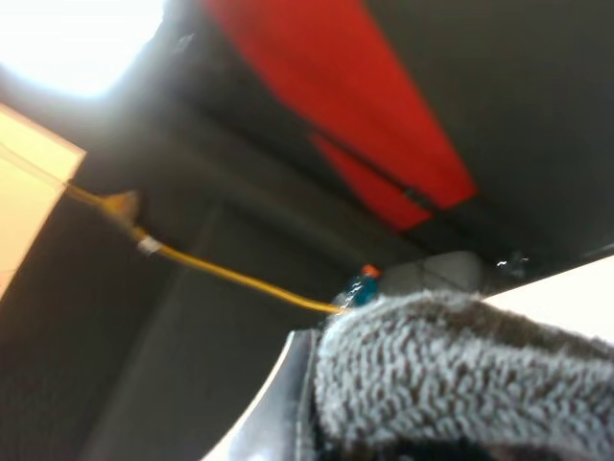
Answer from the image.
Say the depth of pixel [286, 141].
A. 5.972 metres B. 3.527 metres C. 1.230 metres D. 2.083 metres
C.
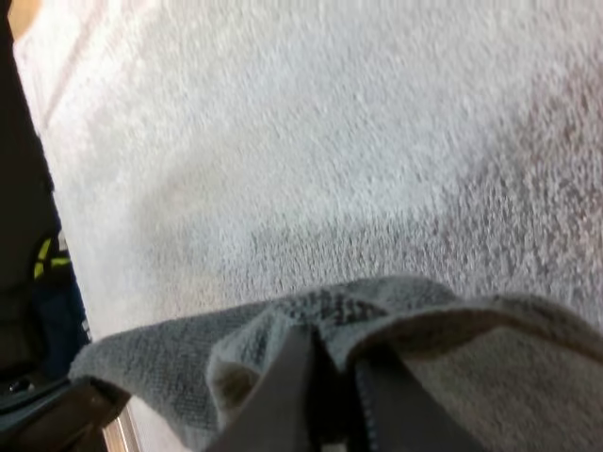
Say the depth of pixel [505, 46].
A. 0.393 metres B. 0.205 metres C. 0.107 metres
B.
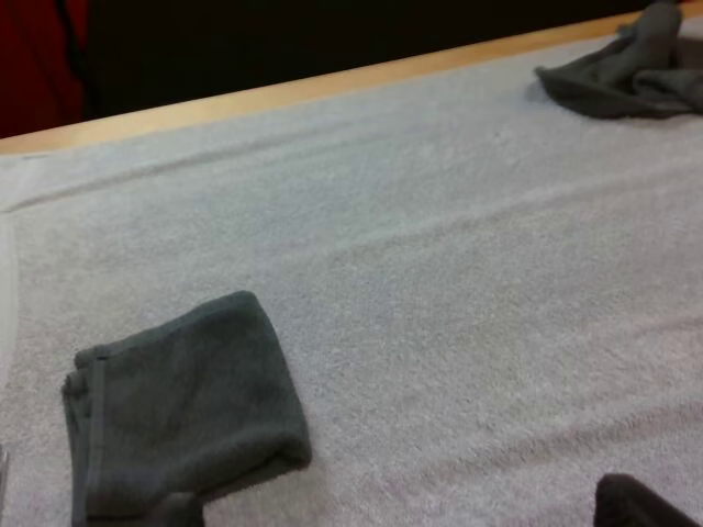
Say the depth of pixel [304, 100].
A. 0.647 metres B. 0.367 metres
A.
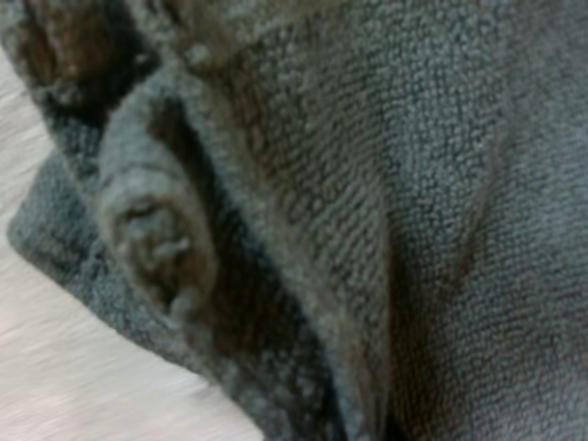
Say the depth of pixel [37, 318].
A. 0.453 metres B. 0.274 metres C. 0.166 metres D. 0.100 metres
C.
